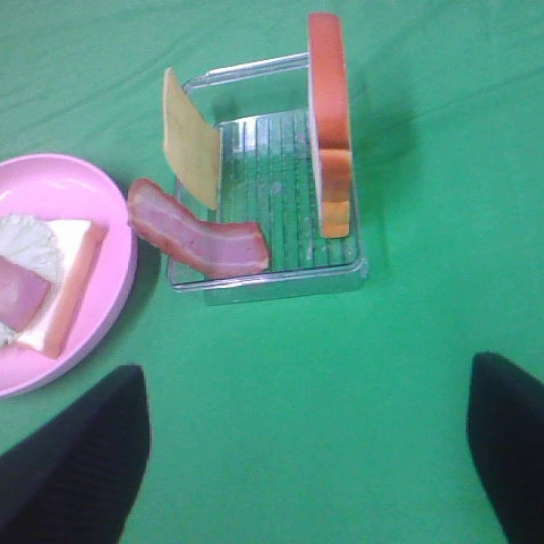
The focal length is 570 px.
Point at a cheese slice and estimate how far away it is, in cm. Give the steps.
Location: (79, 237)
Edge pixels: (33, 348), (78, 220)
Span in the image = sqrt((78 - 33)**2 + (348 - 220)**2) = 136 px
Physical span ~ 10.4 cm
Depth = focal length * physical span / span in the image = 570 * 10.4 / 136 = 43.6 cm
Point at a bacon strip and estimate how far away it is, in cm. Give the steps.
Location: (223, 249)
Edge pixels: (128, 208), (268, 264)
Span in the image = sqrt((268 - 128)**2 + (264 - 208)**2) = 151 px
Physical span ~ 11.0 cm
Depth = focal length * physical span / span in the image = 570 * 11.0 / 151 = 41.5 cm
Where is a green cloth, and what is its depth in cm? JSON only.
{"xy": [308, 414], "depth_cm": 36.9}
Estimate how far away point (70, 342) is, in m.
0.426
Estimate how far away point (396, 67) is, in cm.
48.3
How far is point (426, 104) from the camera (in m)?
0.459
